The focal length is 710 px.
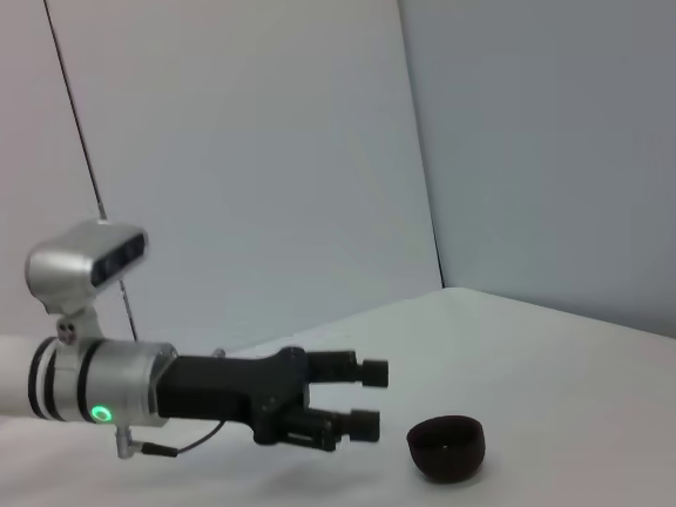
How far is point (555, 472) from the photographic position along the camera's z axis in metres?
0.452

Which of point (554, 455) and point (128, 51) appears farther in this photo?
point (128, 51)

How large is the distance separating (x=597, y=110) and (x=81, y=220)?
535 mm

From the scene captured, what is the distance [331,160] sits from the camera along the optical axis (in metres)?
0.877

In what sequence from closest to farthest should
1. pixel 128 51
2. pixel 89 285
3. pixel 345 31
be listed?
pixel 89 285 → pixel 128 51 → pixel 345 31

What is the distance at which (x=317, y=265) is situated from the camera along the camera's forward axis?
885 millimetres

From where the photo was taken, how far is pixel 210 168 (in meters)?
0.818

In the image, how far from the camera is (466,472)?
1.491ft

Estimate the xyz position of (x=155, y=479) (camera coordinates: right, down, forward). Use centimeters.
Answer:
(-14.1, 17.4, 55.0)

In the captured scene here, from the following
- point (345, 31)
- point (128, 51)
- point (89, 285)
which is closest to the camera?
point (89, 285)

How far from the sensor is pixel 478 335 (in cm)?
74.0

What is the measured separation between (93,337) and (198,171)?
1.233ft

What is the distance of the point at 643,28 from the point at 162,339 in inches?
22.95

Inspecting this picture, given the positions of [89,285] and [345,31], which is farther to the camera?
[345,31]

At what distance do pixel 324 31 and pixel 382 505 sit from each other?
587 millimetres

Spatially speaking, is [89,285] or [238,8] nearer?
[89,285]

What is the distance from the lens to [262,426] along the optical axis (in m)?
0.432

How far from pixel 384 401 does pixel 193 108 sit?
1.317 ft

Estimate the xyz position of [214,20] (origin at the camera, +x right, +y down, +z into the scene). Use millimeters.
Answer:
(-138, -259, 800)

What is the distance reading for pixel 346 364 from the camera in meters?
0.491

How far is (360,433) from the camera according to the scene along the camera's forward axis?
44.3 cm

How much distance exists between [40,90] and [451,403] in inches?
20.27

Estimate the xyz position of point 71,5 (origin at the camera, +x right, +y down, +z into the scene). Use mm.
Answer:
(-274, -254, 740)
